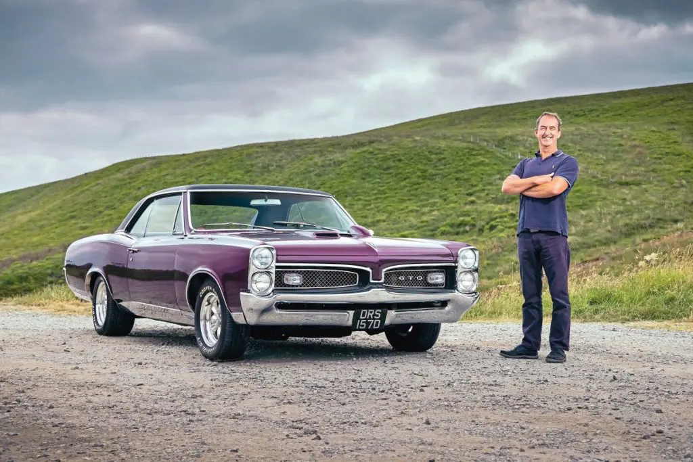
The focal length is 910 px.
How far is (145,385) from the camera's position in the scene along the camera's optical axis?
21.7 feet

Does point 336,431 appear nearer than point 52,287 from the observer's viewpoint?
Yes

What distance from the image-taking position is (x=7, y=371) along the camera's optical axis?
23.7 feet

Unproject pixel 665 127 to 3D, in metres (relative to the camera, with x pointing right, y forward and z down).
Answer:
(23.83, 67.88, -7.73)

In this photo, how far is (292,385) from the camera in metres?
6.61

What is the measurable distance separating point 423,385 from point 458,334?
4.22 meters

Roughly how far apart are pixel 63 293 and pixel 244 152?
182 feet

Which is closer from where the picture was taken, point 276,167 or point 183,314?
point 183,314

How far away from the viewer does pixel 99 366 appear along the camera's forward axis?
760 cm

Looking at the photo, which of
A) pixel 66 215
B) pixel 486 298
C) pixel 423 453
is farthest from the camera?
pixel 66 215

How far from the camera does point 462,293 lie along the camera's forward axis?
8.08 m

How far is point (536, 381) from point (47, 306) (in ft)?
40.0

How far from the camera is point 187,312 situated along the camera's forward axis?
833 cm

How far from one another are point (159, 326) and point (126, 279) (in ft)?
8.79

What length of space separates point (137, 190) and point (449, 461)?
65.7m

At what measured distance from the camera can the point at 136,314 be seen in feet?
31.4

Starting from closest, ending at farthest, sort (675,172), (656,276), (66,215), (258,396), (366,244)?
(258,396)
(366,244)
(656,276)
(675,172)
(66,215)

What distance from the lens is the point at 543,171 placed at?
7.94m

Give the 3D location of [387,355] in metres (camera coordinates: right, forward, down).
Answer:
(0.38, 8.45, 1.16)

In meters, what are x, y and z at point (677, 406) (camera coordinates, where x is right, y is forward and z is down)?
(2.15, 5.91, 1.14)

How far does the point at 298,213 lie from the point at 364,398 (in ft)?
10.5

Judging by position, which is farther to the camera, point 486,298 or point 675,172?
point 675,172

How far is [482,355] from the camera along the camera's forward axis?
8430mm
